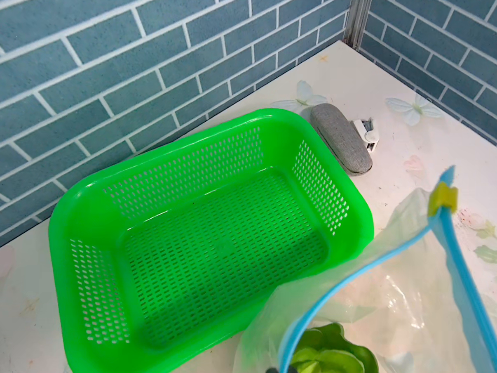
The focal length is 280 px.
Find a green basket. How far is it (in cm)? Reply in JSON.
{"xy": [233, 212], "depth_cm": 45.3}
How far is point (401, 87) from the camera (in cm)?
59.9
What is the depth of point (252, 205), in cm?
46.0
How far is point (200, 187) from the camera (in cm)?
45.3
